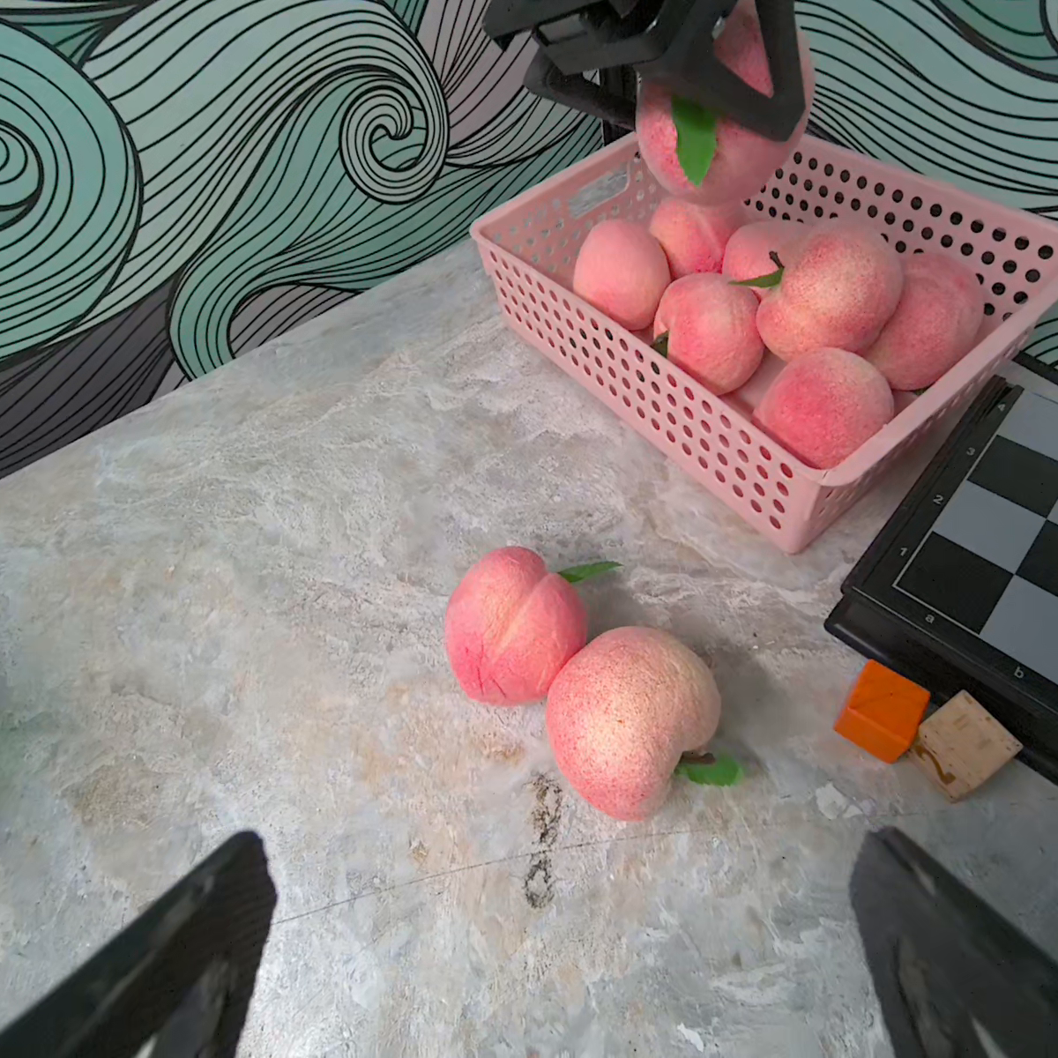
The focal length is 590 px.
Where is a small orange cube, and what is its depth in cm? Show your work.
Position in the image: (879, 721)
Opposite edges: (865, 749), (903, 677)
Apparent size = √((903 − 865)² + (749 − 677)²) = 81 px
True size ≈ 3.7 cm
Depth = focal length × true size ÷ apparent size = 590 × 3.7 ÷ 81 = 27.0 cm
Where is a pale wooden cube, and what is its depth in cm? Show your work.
Position in the image: (961, 747)
Opposite edges: (928, 775), (992, 717)
Apparent size = √((992 − 928)² + (775 − 717)²) = 86 px
True size ≈ 3.7 cm
Depth = focal length × true size ÷ apparent size = 590 × 3.7 ÷ 86 = 25.4 cm
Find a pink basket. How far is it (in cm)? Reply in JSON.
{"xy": [1025, 255], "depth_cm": 38.6}
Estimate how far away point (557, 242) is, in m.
0.504
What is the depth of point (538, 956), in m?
0.265
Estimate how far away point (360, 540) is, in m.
0.413
